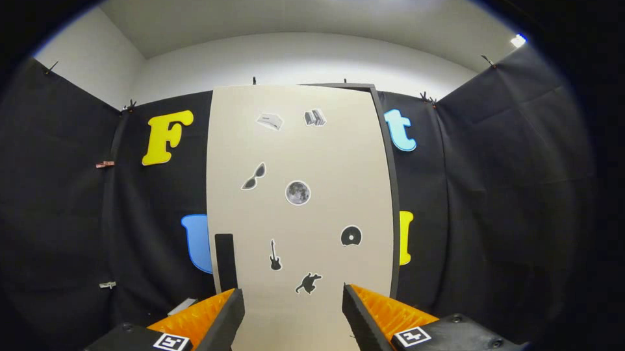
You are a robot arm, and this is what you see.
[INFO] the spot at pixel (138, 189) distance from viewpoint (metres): 0.779
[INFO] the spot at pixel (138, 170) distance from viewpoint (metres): 0.797
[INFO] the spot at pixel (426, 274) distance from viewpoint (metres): 0.906
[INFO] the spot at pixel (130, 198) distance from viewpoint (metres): 0.740
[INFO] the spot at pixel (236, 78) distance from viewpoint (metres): 1.028
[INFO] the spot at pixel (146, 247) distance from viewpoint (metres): 0.707
